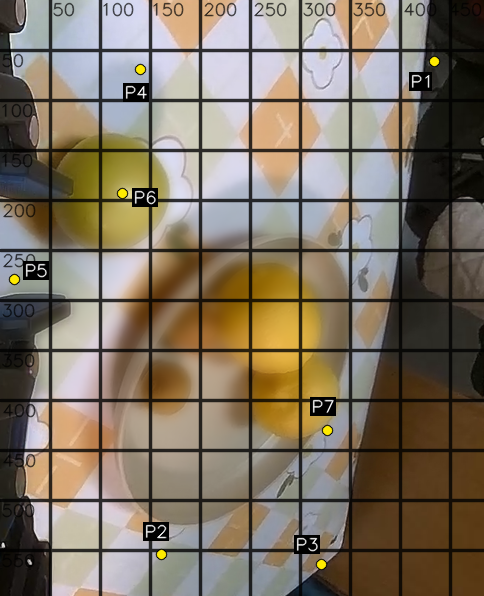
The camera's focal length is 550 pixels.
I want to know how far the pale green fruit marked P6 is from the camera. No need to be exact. approx. 0.20 m
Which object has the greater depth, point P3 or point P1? point P1
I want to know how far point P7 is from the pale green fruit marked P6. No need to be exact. approx. 0.36 m
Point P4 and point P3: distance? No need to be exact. approx. 0.64 m
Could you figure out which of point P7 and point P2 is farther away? point P7
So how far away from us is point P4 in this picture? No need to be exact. approx. 0.23 m
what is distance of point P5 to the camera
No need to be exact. approx. 0.22 m
